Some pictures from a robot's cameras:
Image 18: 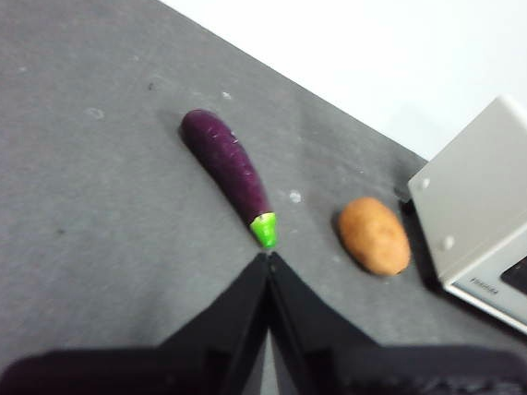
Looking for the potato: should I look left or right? right
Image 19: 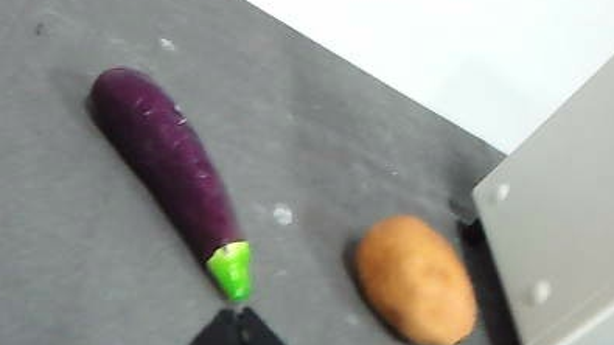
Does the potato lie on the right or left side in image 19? right
